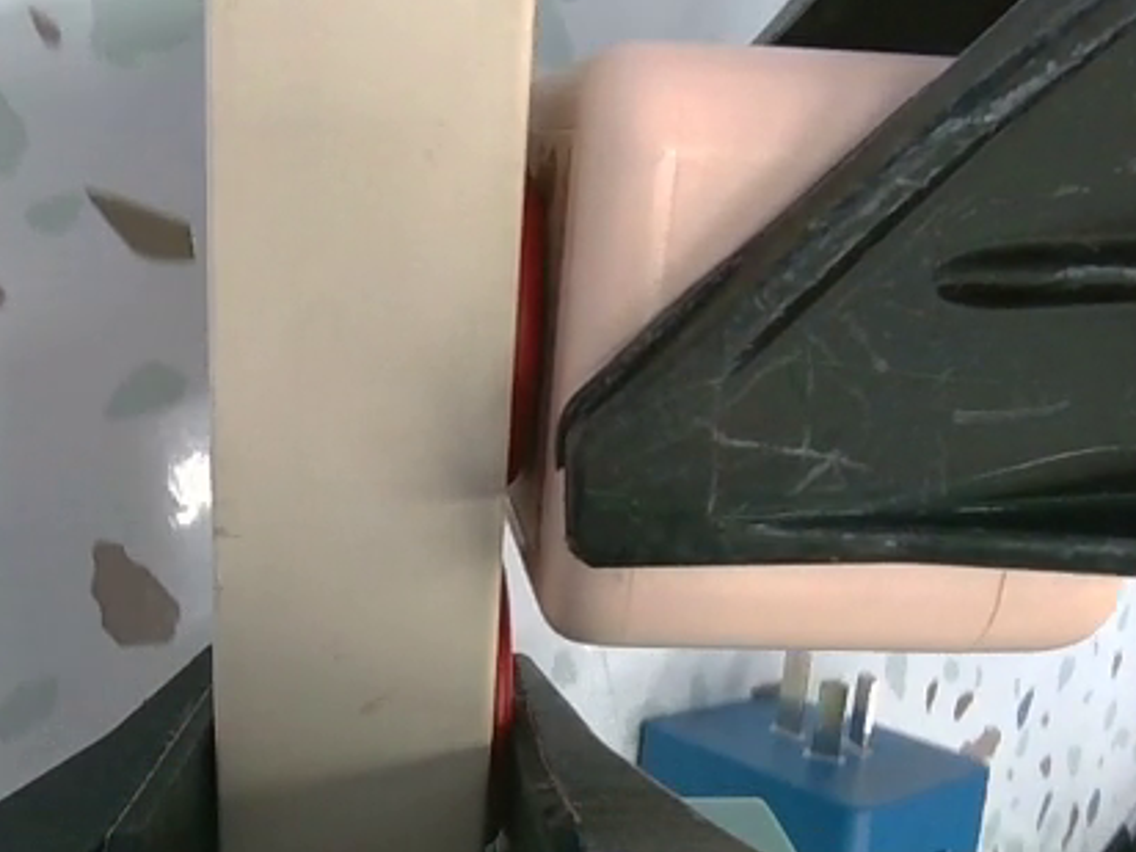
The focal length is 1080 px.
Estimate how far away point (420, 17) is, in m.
0.09
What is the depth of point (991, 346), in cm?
8.5
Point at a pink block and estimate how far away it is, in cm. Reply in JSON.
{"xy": [715, 180], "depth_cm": 9.0}
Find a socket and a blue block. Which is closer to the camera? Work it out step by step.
Socket: pixel (359, 370), depth ~ 9.4 cm
Blue block: pixel (812, 795), depth ~ 22.6 cm
Compare the depths: 9.4 < 22.6
Closer: socket
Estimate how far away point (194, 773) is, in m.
0.10
